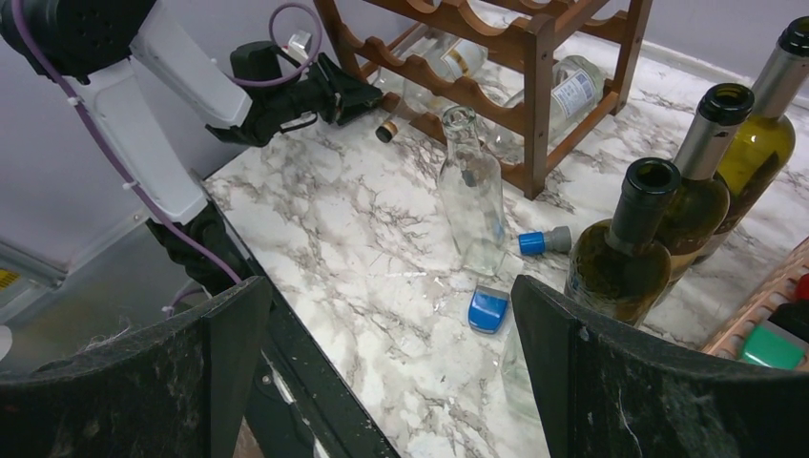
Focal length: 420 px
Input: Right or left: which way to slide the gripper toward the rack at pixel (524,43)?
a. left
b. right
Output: b
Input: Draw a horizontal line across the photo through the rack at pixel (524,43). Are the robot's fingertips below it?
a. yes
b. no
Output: a
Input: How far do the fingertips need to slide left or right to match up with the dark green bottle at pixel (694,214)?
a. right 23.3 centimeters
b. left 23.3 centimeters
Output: a
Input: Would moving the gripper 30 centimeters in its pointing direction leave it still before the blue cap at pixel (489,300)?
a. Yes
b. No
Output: b
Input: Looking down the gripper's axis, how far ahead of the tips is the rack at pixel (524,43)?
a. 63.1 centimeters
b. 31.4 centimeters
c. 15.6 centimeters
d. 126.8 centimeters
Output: b
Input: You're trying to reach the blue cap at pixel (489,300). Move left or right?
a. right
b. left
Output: a
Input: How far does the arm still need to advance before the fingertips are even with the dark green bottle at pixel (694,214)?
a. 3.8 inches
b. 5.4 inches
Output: b
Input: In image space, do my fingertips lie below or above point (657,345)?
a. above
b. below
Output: a
